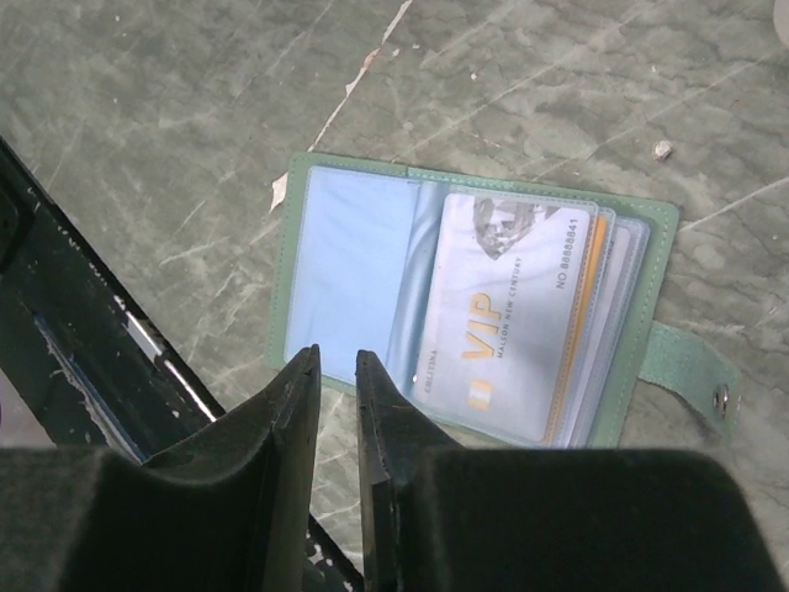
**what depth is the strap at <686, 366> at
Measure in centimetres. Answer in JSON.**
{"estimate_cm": 18.5}

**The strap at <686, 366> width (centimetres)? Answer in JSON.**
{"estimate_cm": 2.0}

